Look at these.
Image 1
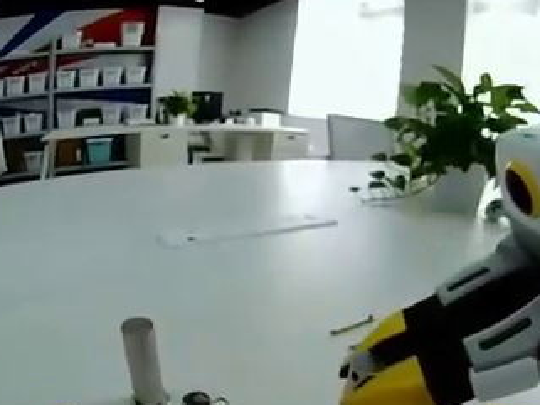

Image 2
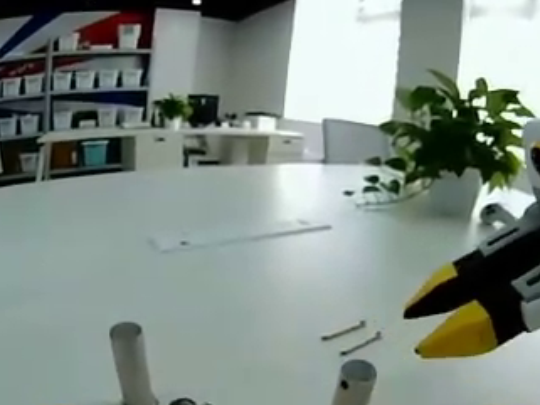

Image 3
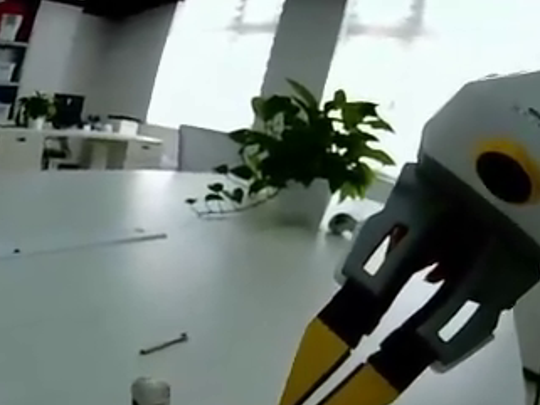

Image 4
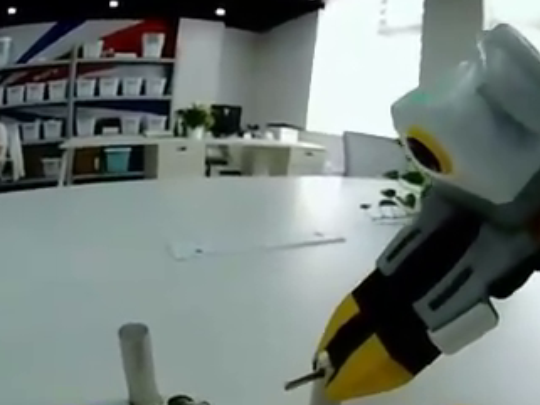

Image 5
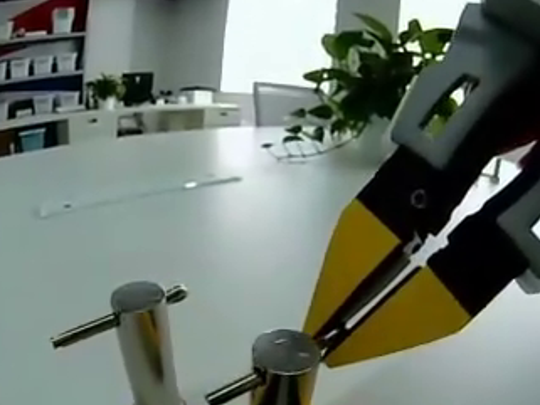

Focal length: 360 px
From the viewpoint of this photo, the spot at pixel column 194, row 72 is 5.19 meters away.
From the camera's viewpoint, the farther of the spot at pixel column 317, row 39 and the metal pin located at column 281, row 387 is the spot at pixel column 317, row 39.
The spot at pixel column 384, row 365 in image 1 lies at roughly 0.17 meters from the camera.
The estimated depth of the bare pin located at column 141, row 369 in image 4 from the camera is 0.19 meters.
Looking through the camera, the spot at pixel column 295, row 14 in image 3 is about 3.10 meters away.
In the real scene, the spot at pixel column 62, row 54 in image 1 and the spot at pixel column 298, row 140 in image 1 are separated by 3.71 meters, point to point.
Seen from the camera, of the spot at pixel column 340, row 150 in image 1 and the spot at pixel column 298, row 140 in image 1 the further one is the spot at pixel column 298, row 140 in image 1.
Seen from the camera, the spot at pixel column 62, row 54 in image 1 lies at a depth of 4.27 meters.
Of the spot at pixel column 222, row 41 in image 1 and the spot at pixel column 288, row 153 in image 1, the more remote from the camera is the spot at pixel column 222, row 41 in image 1.
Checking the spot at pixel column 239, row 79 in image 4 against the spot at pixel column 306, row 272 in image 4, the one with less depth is the spot at pixel column 306, row 272 in image 4.
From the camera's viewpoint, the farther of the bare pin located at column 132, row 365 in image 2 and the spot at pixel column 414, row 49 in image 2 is the spot at pixel column 414, row 49 in image 2.
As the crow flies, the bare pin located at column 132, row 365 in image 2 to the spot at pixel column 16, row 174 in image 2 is 4.97 meters.
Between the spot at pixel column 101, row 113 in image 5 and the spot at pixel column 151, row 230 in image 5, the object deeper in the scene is the spot at pixel column 101, row 113 in image 5.
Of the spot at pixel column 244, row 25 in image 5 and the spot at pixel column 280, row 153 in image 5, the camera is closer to the spot at pixel column 280, row 153 in image 5.
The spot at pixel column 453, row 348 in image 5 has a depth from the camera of 0.19 meters.
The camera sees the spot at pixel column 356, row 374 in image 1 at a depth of 0.17 meters.
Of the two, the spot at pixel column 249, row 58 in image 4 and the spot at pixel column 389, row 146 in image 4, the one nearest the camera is the spot at pixel column 389, row 146 in image 4.
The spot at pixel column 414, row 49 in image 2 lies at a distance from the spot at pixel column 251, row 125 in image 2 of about 1.97 meters.
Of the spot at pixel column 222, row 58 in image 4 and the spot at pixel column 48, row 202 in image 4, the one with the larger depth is the spot at pixel column 222, row 58 in image 4.
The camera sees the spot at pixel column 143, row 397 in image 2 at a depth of 0.18 meters.
